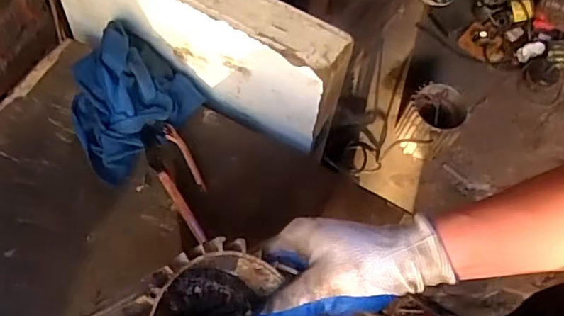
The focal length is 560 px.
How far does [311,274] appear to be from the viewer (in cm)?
38.5

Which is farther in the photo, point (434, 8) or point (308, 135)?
point (434, 8)

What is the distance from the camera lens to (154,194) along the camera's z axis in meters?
0.57

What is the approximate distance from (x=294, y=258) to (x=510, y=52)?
1161 millimetres

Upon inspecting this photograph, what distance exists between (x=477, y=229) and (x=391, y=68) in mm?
1110

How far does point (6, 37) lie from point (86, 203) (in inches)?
14.25

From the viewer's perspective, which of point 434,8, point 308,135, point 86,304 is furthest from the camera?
point 434,8

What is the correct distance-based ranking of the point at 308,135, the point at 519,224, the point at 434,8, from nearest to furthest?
the point at 519,224, the point at 308,135, the point at 434,8

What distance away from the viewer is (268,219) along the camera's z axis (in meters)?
0.56

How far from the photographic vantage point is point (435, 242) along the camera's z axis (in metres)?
0.39

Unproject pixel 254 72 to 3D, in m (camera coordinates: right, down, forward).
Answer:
(-0.029, -0.089, 0.577)

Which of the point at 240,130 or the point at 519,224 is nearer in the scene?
the point at 519,224

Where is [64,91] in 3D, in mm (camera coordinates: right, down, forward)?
(-239, -73, 609)

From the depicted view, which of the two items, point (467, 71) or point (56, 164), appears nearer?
point (56, 164)

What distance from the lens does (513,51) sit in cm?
137.0

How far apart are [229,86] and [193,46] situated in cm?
5.9

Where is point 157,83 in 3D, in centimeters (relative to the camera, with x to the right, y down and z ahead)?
(-13.3, -7.9, 59.0)

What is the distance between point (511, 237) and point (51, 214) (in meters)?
0.43

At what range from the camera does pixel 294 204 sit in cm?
57.9

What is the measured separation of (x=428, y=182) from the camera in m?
1.32

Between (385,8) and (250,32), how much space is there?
30.69 inches

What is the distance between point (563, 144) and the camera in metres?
1.30

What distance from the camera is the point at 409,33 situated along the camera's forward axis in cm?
142.1
